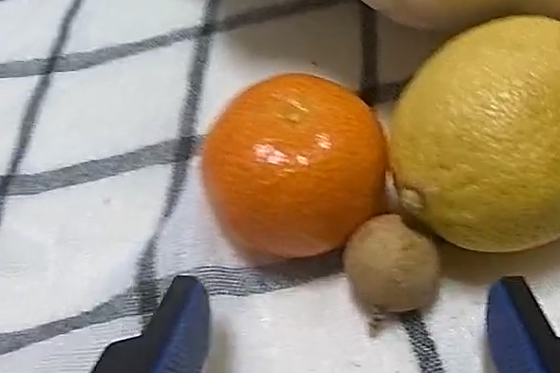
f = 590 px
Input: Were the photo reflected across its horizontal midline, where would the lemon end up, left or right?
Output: right
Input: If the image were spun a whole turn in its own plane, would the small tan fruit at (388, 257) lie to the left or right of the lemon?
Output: left
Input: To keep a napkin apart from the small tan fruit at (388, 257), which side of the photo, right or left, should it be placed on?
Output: left
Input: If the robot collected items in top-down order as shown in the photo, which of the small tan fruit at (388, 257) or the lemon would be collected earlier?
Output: the lemon
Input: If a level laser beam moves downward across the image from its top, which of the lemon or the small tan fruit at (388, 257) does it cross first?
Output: the lemon
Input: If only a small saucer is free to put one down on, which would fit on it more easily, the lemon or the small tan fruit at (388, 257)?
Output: the small tan fruit
